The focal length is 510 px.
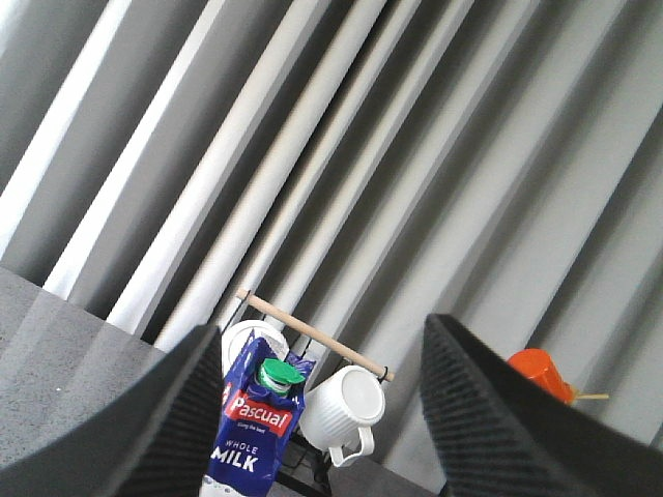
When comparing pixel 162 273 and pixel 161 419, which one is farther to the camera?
pixel 162 273

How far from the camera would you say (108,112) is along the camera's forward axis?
80.7cm

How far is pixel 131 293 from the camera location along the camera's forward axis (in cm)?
80.3

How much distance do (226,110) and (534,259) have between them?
589mm

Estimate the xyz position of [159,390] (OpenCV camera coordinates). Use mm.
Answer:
(-29, 28, 85)

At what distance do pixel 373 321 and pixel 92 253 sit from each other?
467 mm

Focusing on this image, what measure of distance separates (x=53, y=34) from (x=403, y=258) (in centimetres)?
67.6

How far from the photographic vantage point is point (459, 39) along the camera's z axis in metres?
0.864

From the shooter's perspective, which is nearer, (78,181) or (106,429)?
(106,429)

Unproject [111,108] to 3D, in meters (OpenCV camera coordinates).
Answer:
(-0.348, -0.185, 0.807)

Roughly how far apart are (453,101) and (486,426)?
2.667 ft

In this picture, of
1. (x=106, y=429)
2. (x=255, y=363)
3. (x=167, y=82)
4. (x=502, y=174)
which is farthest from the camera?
(x=502, y=174)

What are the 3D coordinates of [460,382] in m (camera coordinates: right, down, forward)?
(0.024, 0.029, 0.095)

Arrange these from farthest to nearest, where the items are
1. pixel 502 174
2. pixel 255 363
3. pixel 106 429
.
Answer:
1. pixel 502 174
2. pixel 255 363
3. pixel 106 429

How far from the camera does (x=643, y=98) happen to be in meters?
0.872

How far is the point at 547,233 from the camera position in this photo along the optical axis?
0.884m

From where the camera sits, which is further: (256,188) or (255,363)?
(256,188)

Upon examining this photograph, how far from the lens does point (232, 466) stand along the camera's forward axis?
37.6 centimetres

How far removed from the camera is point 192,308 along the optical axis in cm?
81.4

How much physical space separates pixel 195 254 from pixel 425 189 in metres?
0.396

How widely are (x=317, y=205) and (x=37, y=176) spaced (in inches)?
16.79

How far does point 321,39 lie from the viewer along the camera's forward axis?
84.5 centimetres

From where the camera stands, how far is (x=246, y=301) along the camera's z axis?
0.677 m
